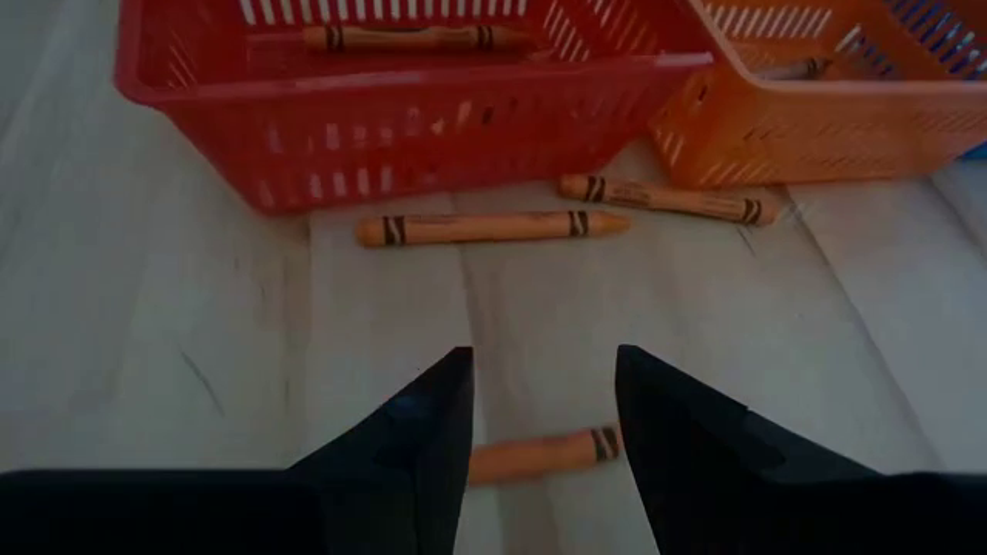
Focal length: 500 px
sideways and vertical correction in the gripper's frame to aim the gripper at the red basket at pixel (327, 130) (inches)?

Left by 2.1 in / up by 1.8 in.

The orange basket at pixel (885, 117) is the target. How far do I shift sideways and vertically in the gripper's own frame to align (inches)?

Right by 4.6 in / up by 1.9 in.

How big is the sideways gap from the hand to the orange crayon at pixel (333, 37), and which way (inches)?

Left by 2.9 in.

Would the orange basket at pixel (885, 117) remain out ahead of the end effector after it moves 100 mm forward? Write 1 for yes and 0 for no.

0

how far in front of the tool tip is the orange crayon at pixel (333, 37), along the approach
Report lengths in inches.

4.6 in.

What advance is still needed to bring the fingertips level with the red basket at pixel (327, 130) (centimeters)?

3.7 cm.

